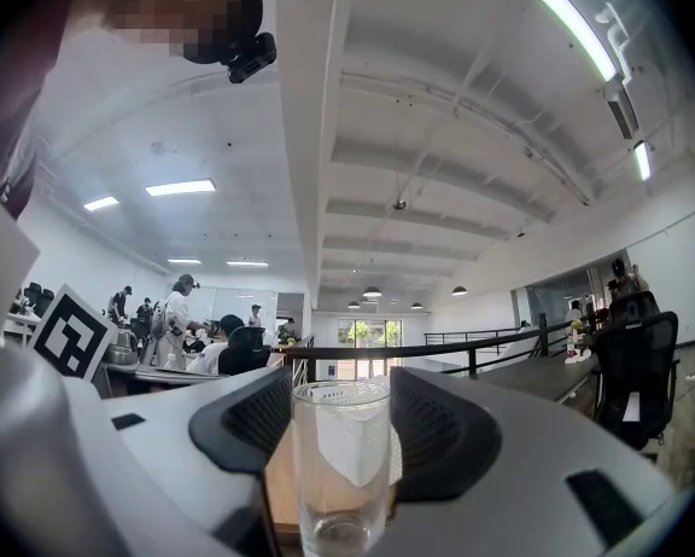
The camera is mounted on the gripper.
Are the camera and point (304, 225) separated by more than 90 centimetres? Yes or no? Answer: Yes
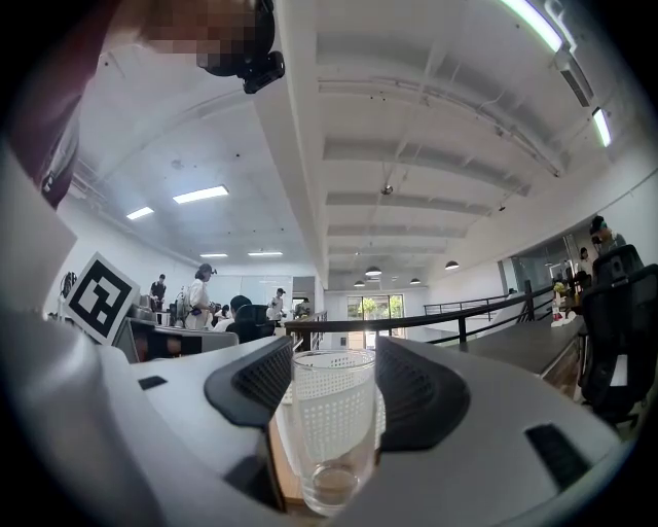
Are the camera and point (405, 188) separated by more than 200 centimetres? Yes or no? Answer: Yes
